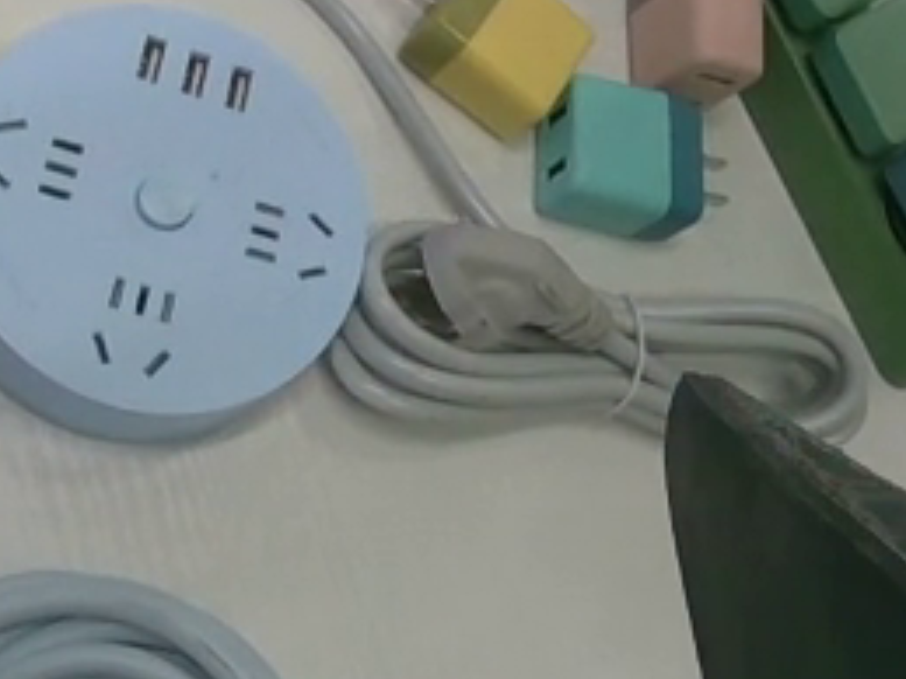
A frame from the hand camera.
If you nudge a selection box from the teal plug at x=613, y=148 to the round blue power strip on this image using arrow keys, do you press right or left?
left
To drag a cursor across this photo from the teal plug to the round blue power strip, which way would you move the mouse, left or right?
left
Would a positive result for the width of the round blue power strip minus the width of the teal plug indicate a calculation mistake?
no
